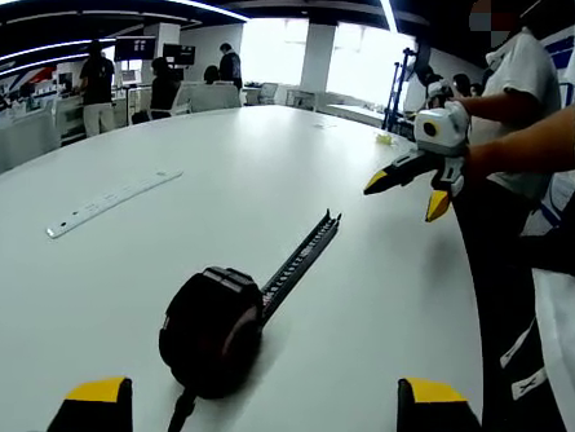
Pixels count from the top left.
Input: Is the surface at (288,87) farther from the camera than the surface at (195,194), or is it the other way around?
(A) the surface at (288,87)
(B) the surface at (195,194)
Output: A
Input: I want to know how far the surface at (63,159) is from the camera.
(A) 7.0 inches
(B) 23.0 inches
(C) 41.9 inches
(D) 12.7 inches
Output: B
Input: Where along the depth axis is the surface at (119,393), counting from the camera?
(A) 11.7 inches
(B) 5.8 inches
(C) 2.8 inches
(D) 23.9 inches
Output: C
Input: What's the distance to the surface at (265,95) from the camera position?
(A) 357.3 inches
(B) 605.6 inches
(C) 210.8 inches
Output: C
